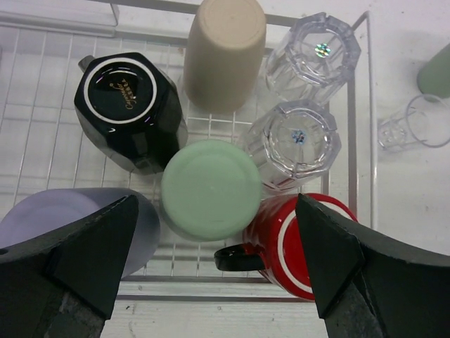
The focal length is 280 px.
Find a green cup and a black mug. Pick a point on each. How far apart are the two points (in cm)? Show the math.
Green cup: pixel (211, 188), depth ≈ 15.8 cm
Black mug: pixel (127, 101), depth ≈ 17.6 cm
Offset across the image ≈ 7.8 cm
Depth offset = 17.6 - 15.8 = 1.8 cm
Straight-line distance = √(offset across the image² + depth offset²) = √(7.8² + 1.8²) = 8.0 cm
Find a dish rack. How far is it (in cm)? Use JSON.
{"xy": [47, 153], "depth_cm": 31.4}
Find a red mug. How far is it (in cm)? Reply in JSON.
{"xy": [271, 250], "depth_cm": 20.5}
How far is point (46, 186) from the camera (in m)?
0.308
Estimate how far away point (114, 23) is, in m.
0.285
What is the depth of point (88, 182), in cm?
31.5
